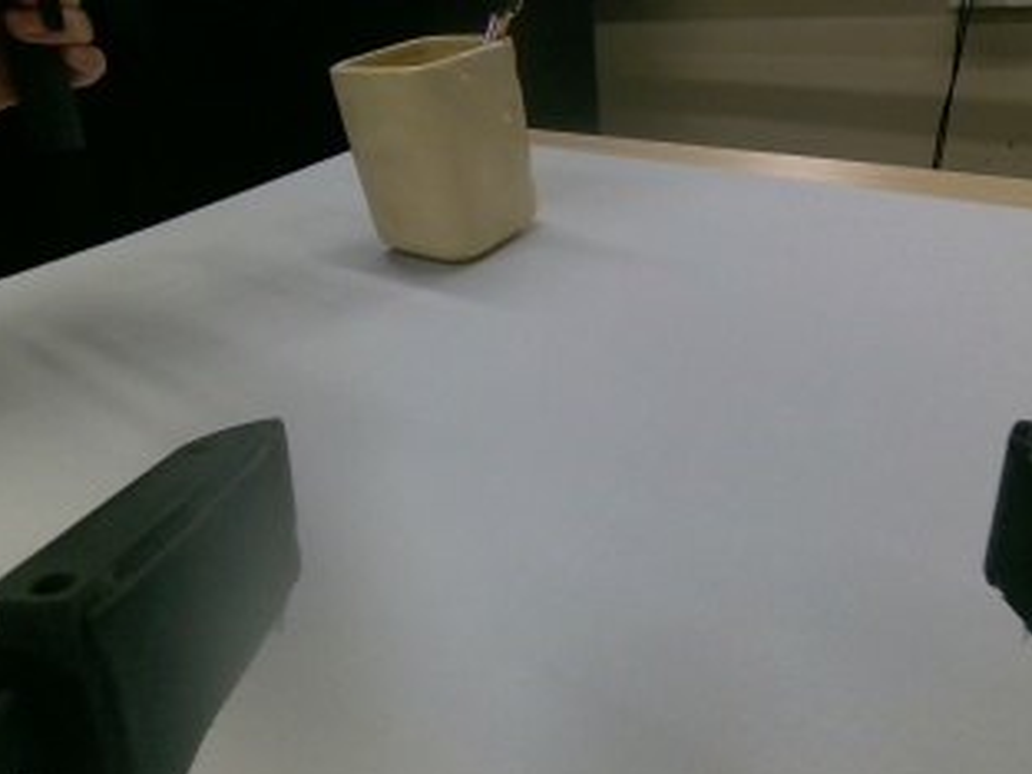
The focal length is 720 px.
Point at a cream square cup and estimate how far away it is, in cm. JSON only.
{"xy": [441, 150], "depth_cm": 37.8}
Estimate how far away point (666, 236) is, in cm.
41.6
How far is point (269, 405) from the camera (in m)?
0.323
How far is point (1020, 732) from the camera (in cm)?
16.2
